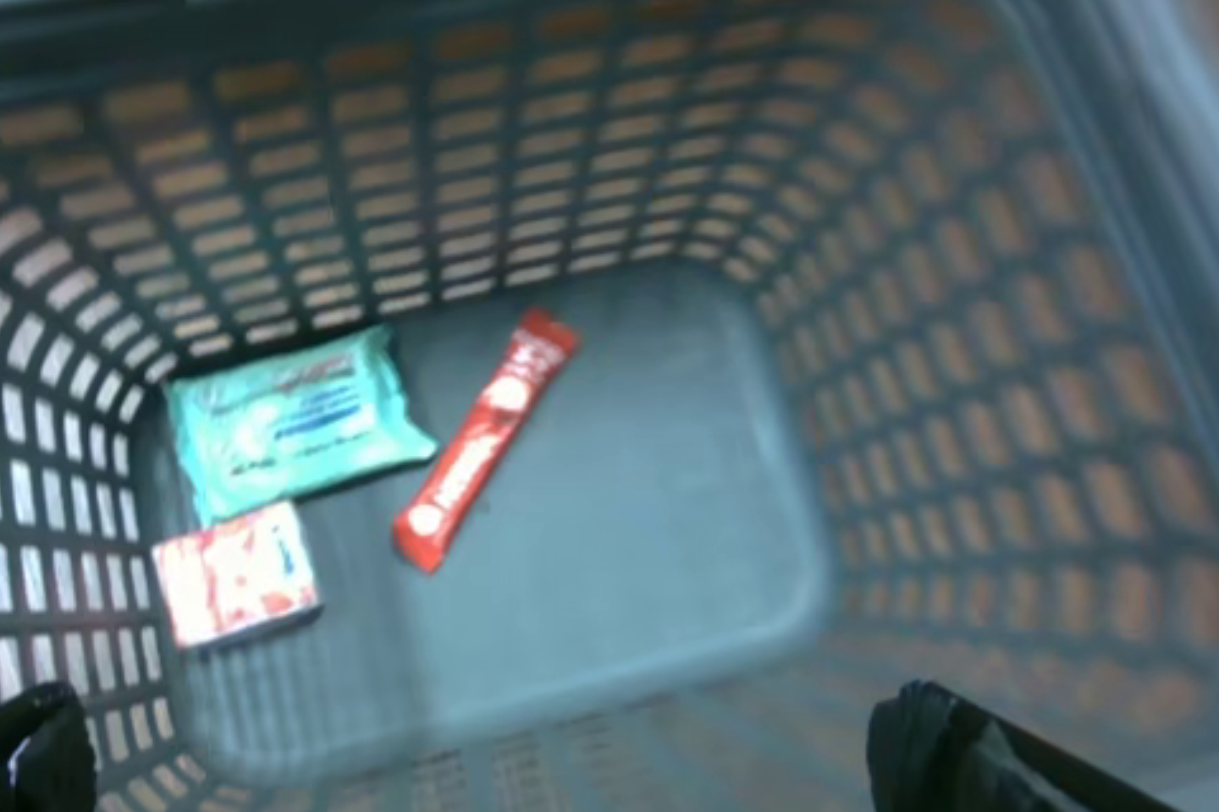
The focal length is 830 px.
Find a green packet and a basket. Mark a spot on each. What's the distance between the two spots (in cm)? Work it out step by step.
Green packet: pixel (290, 422), depth: about 43.5 cm
Basket: pixel (900, 460), depth: about 38.2 cm
Gap in the image plane: about 29.7 cm
Depth gap = 43.5 - 38.2 = 5.3 cm
Distance = sqrt(gap in the image plane^2 + depth gap^2) = sqrt(29.7^2 + 5.3^2) = 30.2 cm
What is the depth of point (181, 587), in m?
0.412
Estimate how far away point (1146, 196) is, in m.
0.247
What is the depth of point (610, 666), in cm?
43.5
